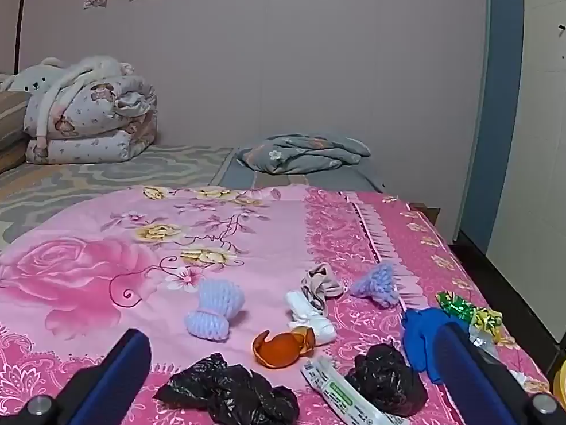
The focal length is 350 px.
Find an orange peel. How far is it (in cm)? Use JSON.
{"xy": [283, 346], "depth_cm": 36.7}
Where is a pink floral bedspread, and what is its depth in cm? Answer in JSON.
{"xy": [73, 289], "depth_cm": 44.6}
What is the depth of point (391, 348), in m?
0.32
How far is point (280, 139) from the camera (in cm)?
138.3
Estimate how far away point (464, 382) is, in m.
0.08
